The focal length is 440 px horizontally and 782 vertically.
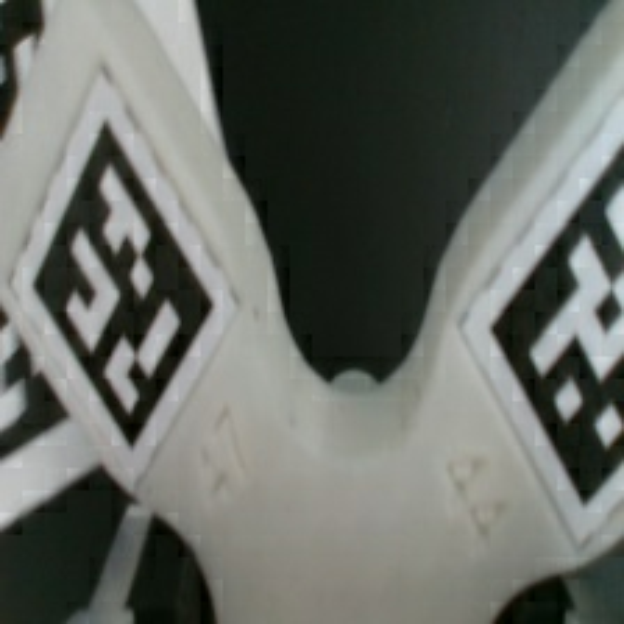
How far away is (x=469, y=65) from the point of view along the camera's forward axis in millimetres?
128

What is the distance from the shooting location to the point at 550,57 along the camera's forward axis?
12.6cm

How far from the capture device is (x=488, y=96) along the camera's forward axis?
127 mm

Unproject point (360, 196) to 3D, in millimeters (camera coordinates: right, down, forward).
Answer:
(13, -18, 126)

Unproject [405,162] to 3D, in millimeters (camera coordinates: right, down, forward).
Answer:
(25, -23, 126)

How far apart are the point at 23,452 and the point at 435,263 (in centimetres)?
12.4

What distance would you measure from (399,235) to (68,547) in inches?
4.20

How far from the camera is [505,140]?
0.125m

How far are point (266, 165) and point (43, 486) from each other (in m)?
0.084

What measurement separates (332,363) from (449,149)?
4.8 centimetres

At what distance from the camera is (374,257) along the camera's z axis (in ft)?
0.410

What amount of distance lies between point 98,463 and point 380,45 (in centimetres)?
10.6

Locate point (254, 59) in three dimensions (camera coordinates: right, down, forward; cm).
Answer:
(-1.9, -4.3, 13.5)

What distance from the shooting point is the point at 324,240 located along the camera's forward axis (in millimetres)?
127

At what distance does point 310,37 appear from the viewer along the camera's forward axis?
0.132 m

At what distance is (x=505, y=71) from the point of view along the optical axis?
127mm

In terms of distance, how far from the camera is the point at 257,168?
0.133 meters
